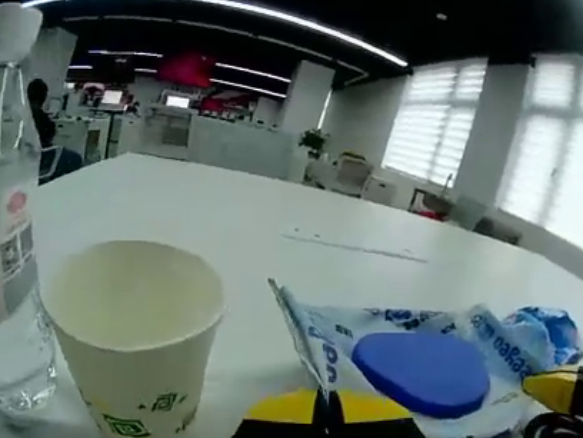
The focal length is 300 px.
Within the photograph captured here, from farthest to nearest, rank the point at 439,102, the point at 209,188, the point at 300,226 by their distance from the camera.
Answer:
the point at 439,102
the point at 209,188
the point at 300,226

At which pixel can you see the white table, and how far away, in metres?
(240, 222), 0.480 metres

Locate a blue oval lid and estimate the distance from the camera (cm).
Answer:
[419,370], 15.2 cm

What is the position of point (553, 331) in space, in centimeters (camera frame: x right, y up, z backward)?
(30.8, -12.7, -24.0)

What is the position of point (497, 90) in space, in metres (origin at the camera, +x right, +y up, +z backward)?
(2.170, 1.485, -2.536)

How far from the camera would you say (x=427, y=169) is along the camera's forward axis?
3639 mm

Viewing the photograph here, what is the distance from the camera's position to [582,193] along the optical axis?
153.1 cm

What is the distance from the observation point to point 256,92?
556.6 centimetres

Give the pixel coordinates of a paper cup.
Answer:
(140, 341)

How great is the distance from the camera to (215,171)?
35.91 inches

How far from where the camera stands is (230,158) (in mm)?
1304

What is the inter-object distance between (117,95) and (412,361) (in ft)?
12.61

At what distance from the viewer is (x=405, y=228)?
31.38 inches

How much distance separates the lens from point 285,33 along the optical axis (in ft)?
14.82

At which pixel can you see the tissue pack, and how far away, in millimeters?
[543,329], 215 millimeters

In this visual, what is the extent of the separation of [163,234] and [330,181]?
120.58 inches

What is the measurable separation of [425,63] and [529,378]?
4.92 meters

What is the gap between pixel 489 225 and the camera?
2031mm

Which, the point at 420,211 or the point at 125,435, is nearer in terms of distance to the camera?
the point at 125,435

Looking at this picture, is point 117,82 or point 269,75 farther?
point 269,75

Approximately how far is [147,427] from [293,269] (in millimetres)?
280
